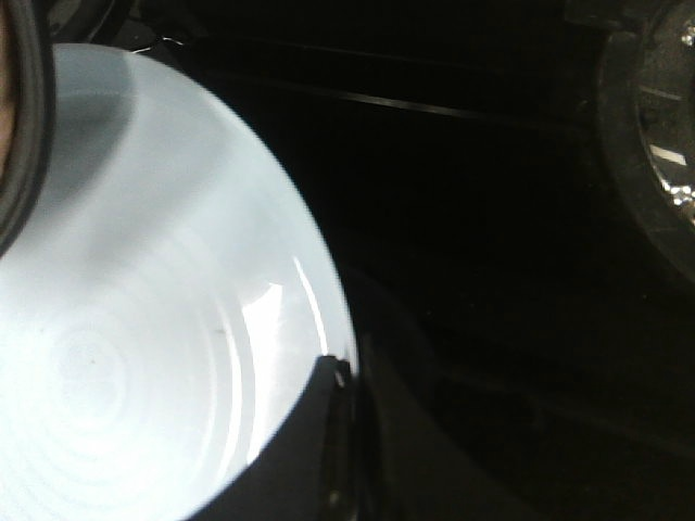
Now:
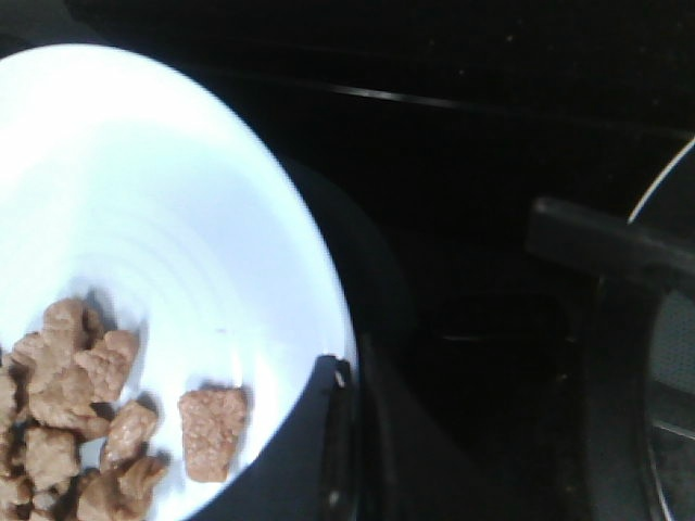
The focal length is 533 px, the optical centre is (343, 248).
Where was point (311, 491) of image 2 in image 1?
on the gripper
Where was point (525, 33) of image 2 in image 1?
out of view
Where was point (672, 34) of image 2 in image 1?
out of view
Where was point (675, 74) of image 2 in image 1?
out of view
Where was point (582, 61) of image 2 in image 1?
out of view
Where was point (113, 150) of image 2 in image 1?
out of view
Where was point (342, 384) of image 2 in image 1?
on the gripper
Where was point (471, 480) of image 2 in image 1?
on the gripper
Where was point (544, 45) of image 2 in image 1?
out of view
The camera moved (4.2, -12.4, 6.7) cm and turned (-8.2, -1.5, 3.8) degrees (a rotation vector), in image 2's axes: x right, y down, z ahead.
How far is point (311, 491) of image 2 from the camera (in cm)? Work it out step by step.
Same point in image 1: it moves with the camera, so can't triangulate
Estimated depth ≈ 6.7 cm
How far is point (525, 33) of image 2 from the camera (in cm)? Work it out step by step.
Same point in image 1: out of view, so can't triangulate
Estimated depth ≈ 15.2 cm
